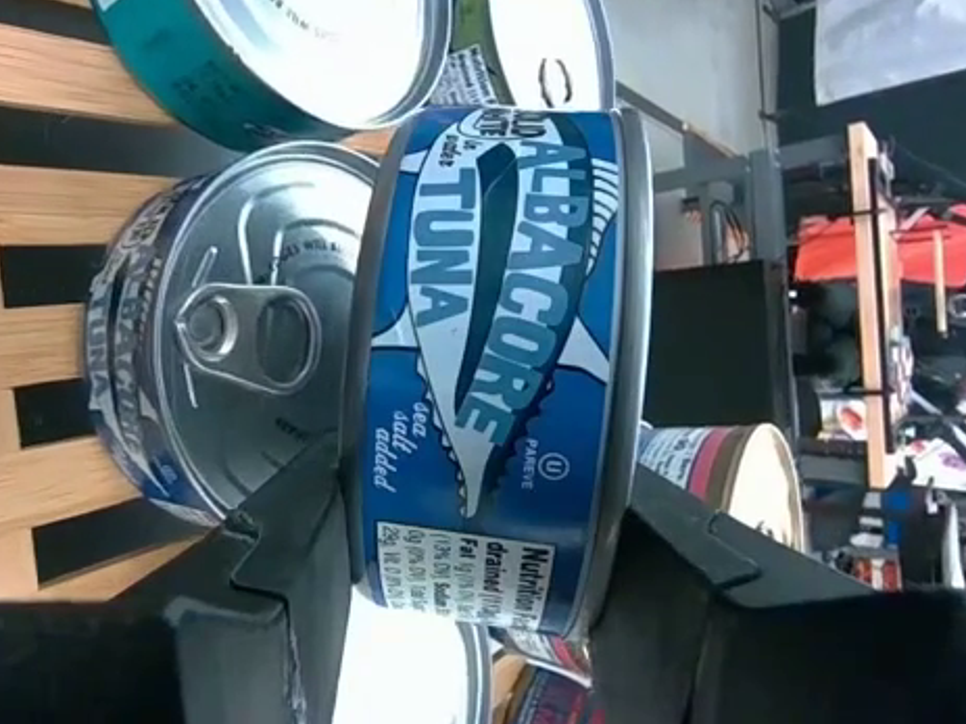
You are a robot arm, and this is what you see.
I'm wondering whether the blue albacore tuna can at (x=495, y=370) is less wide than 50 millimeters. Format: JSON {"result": true}
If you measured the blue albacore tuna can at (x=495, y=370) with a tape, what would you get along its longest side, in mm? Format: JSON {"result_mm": 69}
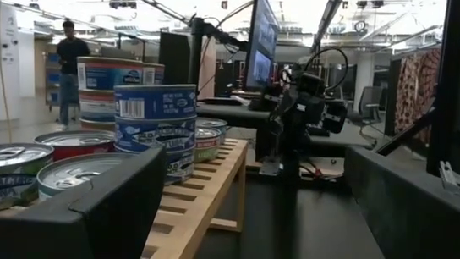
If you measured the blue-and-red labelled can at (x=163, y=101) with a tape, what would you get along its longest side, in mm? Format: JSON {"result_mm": 77}
